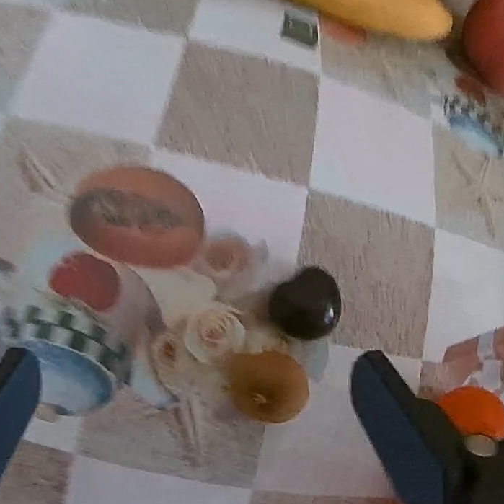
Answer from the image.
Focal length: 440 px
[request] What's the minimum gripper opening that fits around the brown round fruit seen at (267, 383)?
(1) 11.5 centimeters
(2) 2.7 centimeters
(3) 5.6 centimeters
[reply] 2
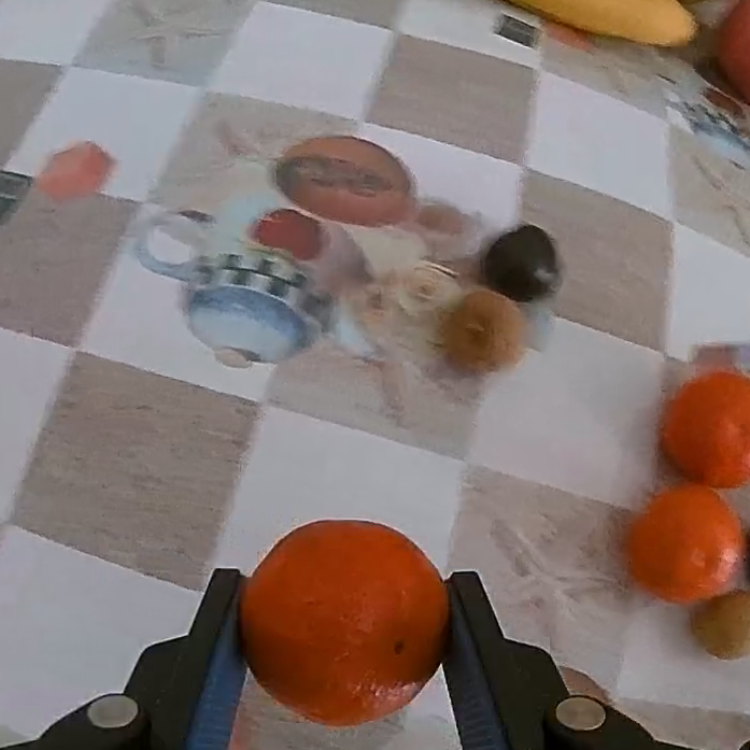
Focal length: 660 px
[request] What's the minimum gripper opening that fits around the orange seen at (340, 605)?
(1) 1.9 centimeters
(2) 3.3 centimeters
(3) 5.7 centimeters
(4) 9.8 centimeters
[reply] 2
